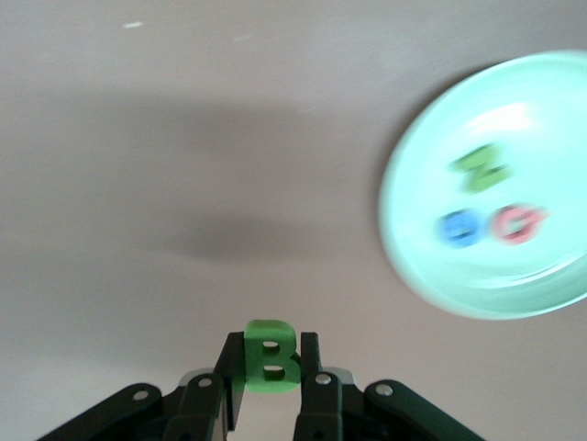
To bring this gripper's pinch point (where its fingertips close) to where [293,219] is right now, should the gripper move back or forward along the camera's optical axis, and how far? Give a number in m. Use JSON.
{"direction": "forward", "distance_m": 0.134}

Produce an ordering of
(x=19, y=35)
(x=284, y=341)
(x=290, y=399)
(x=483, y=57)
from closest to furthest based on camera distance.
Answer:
(x=284, y=341) < (x=483, y=57) < (x=19, y=35) < (x=290, y=399)

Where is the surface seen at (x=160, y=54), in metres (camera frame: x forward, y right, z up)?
(0.263, -0.101, 0.125)

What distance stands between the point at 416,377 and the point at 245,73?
1.025ft

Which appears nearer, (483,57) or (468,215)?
(483,57)

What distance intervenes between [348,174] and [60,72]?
0.238 metres

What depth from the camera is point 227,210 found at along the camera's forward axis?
301 mm

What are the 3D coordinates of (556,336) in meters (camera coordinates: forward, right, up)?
(0.314, 0.233, -0.102)

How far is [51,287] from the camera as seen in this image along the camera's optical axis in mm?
343

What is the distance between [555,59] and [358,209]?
0.163 metres

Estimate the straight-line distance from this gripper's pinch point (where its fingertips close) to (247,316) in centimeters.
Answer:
17.6

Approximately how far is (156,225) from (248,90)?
14.1 cm

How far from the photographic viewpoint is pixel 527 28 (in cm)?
23.8

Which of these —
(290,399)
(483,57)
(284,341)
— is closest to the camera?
(284,341)

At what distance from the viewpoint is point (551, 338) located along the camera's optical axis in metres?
0.315

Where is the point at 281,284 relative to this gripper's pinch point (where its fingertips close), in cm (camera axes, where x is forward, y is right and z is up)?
(15.6, -0.2, 0.4)

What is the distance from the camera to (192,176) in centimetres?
29.3

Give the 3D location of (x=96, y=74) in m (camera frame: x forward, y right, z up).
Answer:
(0.272, -0.154, 0.114)

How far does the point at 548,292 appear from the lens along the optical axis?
0.934 feet

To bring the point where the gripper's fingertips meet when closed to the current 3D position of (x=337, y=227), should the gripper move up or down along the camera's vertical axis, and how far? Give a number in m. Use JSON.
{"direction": "up", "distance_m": 0.055}

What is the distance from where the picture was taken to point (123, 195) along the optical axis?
304 millimetres

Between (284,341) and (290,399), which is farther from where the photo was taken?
(290,399)

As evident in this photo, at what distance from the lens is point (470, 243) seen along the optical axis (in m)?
0.284

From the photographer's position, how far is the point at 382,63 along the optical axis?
25.2 cm

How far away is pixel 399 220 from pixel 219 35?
0.634 ft

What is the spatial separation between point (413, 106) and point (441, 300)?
159 mm
